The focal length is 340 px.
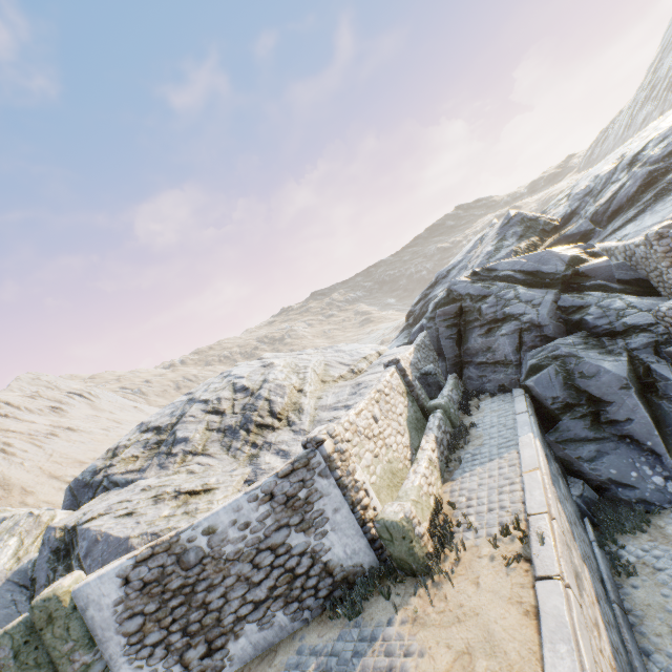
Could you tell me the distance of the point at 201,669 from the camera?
6.68 metres

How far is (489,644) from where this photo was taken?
15.6ft

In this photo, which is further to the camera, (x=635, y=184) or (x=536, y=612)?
(x=635, y=184)

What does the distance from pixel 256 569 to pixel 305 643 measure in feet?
5.19

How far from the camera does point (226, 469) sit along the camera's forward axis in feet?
39.9

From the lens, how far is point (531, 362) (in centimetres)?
1153

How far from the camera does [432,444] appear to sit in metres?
9.86

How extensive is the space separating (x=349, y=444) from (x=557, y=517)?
4315 mm

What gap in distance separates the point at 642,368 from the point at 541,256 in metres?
5.74

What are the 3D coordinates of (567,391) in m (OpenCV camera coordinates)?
(7.29, 1.74, 10.59)

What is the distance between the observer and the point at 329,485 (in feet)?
23.6

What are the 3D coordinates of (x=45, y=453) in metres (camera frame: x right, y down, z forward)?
(-30.86, 12.45, 35.72)

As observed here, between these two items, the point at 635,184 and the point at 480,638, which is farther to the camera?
the point at 635,184

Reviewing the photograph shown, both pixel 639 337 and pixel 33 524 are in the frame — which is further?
pixel 33 524

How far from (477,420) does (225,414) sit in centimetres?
1084

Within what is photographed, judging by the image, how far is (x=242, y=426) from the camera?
14.2m

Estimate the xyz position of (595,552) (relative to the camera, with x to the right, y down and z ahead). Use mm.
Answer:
(6538, 5455, 8453)

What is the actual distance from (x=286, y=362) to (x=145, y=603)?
1413 cm

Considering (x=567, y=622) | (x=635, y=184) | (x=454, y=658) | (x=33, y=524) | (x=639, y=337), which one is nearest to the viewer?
(x=567, y=622)

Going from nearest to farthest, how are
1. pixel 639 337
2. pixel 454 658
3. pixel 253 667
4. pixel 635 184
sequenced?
pixel 454 658
pixel 253 667
pixel 639 337
pixel 635 184

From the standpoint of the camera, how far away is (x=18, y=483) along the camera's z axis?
2995 cm

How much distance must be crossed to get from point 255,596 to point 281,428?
7123 mm

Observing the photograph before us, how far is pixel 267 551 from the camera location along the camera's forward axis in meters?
6.98
